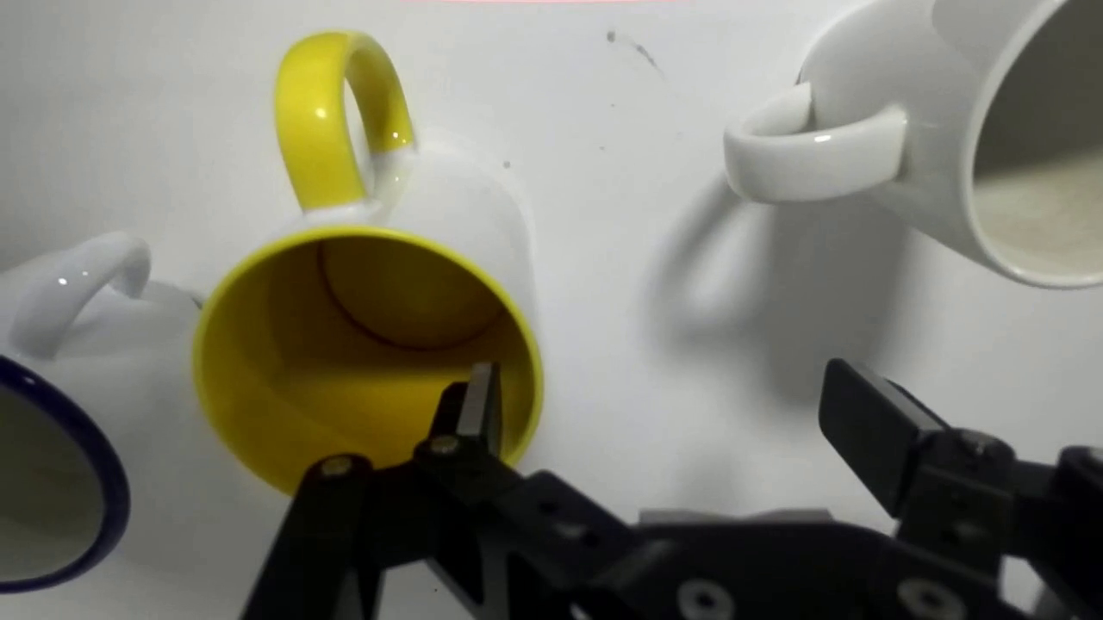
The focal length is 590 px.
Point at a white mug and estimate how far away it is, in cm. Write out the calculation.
Pixel: (97, 325)
Endpoints: (99, 237), (99, 561)
Size in the image = 561 - 237 = 324 px
True size: about 9.6 cm
Distance from the camera = focal length * true size / size in the image = 590 * 9.6 / 324 = 17.5 cm
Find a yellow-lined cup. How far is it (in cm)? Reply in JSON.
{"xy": [354, 317], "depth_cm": 23.2}
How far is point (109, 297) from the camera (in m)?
0.19
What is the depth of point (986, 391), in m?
0.27
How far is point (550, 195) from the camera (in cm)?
22.1
